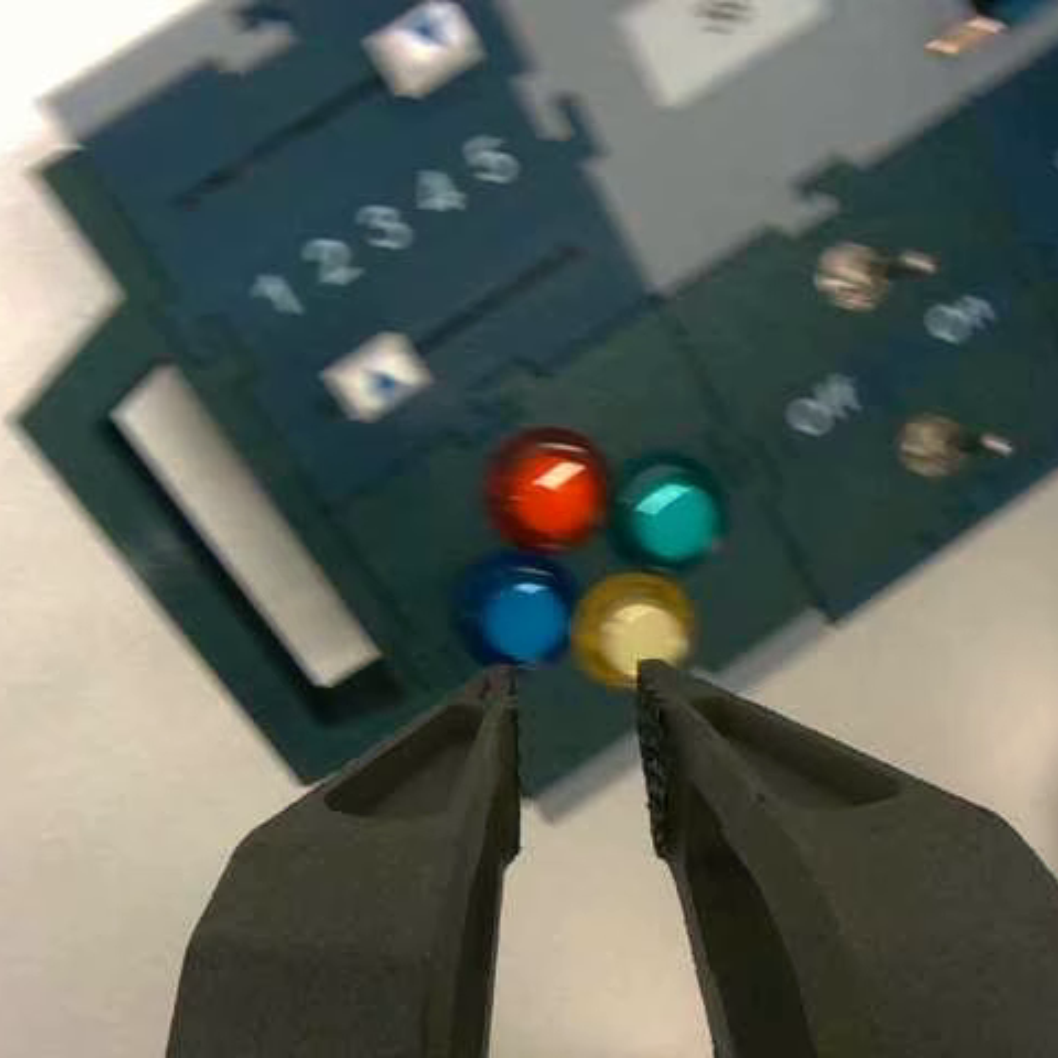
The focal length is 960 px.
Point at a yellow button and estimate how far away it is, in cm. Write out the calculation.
Position in the image: (635, 631)
Edges: (573, 624), (693, 638)
Span in pixels = sqrt((693 - 573)^2 + (638 - 624)^2) = 121 px
True span: about 3.2 cm
Distance from the camera = focal length * true span / span in pixels = 960 * 3.2 / 121 = 25.4 cm
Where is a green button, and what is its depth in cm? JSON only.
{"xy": [668, 514], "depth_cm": 24.8}
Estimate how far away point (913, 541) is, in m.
0.281
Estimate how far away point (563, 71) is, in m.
0.230
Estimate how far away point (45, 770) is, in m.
0.321
